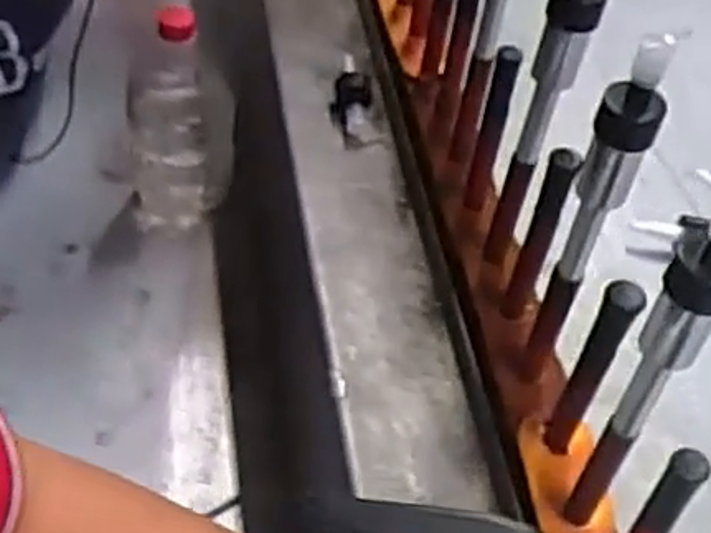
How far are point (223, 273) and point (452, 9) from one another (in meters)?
0.39

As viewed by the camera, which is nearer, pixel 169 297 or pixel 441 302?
pixel 441 302

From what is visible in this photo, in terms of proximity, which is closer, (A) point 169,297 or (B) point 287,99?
(B) point 287,99

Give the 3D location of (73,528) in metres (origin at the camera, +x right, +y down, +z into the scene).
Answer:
(-0.099, 0.092, 0.363)

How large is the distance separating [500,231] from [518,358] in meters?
0.09

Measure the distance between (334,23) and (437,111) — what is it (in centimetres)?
16.1

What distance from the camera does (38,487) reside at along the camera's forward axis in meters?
0.37

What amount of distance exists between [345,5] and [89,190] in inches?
11.63

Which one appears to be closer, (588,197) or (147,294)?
(588,197)

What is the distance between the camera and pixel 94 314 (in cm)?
89.0

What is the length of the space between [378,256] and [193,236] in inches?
11.22

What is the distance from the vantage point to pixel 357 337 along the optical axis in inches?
26.19

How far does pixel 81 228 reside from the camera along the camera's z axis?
3.098ft

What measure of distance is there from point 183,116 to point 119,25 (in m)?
0.18

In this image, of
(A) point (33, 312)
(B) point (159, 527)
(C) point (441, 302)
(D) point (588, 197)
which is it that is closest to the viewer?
(B) point (159, 527)

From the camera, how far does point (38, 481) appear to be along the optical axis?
0.38m

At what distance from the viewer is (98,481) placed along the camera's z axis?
0.39m

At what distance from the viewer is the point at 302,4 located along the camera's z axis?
930mm

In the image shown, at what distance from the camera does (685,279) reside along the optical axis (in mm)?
415

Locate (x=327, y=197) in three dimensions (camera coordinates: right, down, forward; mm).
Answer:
(-20, -50, 749)

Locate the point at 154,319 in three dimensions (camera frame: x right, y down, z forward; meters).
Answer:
(-0.172, 0.045, 0.886)

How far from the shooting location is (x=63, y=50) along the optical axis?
1044mm

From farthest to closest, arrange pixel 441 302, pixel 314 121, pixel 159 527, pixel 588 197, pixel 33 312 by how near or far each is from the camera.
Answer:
pixel 33 312 → pixel 314 121 → pixel 441 302 → pixel 588 197 → pixel 159 527
